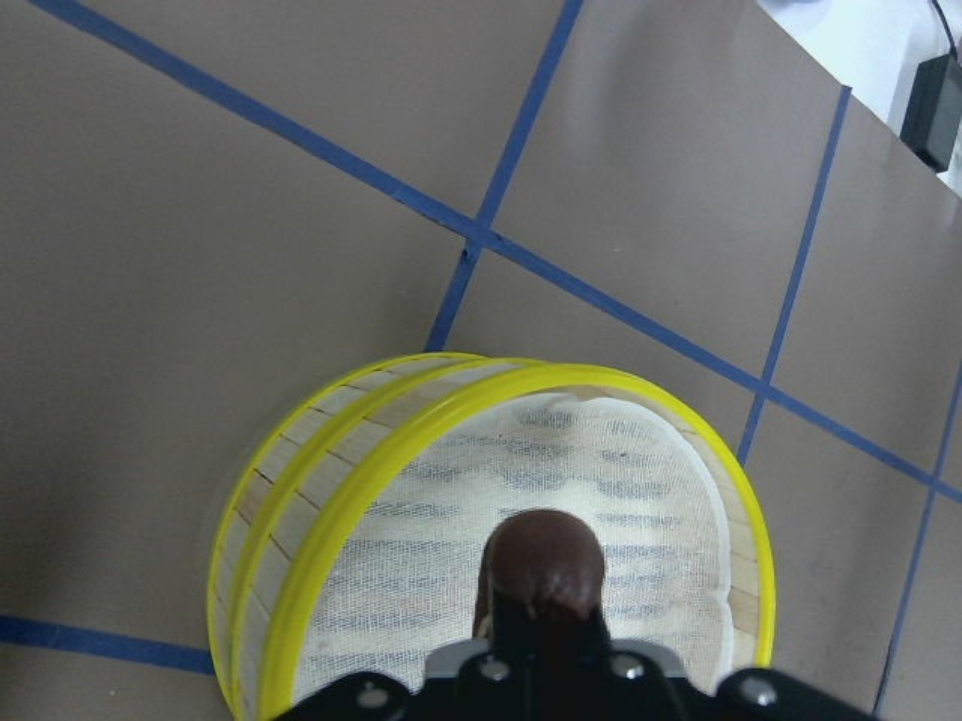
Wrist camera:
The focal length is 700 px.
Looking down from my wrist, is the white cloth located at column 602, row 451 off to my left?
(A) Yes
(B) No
B
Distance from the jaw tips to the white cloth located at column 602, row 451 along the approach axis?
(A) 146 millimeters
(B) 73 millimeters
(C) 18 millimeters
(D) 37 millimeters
A
